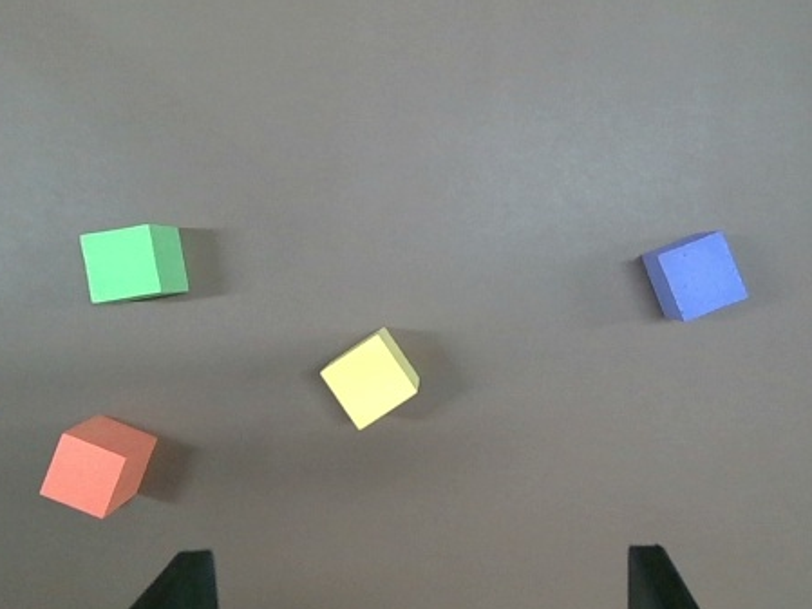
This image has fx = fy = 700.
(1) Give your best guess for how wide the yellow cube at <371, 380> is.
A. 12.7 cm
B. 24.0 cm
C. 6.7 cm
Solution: C. 6.7 cm
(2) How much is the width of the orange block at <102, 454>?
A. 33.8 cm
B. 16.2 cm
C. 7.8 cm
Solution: C. 7.8 cm
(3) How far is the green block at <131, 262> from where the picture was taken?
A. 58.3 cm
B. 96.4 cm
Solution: A. 58.3 cm
